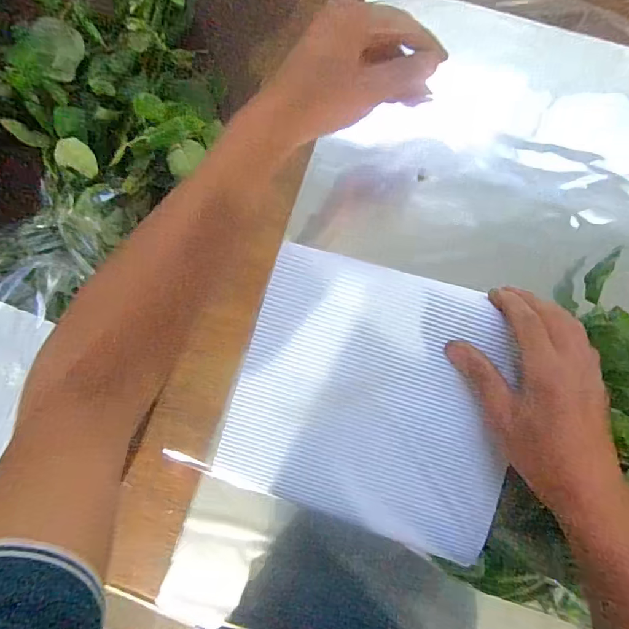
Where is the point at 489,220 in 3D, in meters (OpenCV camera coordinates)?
(0.177, -0.095, 0.483)

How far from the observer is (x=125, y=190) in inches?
18.21

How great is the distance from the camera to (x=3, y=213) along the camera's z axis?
1.841ft

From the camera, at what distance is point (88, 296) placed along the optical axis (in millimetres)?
283

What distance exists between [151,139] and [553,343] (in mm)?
380

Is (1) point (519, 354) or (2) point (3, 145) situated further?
(2) point (3, 145)

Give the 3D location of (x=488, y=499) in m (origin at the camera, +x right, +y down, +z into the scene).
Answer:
(0.129, 0.137, 0.355)

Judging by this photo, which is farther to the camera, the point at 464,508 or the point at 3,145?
the point at 3,145

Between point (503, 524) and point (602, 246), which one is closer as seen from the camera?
point (503, 524)

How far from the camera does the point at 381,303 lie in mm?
351

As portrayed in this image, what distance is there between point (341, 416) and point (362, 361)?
44mm

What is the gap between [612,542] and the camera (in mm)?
284

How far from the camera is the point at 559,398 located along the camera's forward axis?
0.304 meters

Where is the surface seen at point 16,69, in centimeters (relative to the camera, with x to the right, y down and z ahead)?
(-27.1, -22.3, 43.6)

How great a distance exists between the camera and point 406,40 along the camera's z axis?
32.4 centimetres

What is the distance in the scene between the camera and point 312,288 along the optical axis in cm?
34.7

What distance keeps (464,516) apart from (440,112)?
0.386 metres

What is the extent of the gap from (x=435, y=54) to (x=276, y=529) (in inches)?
19.23

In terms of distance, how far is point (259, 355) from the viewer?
0.351 meters

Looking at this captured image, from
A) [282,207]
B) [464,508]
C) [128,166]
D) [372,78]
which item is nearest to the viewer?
[372,78]

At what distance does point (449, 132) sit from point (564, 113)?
4.59 inches

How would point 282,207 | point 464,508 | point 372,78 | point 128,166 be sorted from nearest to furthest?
point 372,78
point 464,508
point 128,166
point 282,207

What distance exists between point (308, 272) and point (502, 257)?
24.0 centimetres
